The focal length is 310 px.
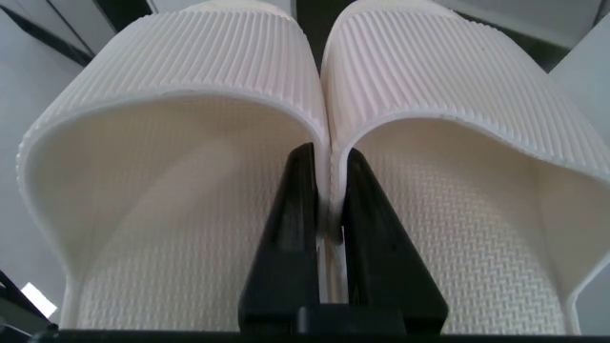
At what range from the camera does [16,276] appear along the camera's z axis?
34.01 inches
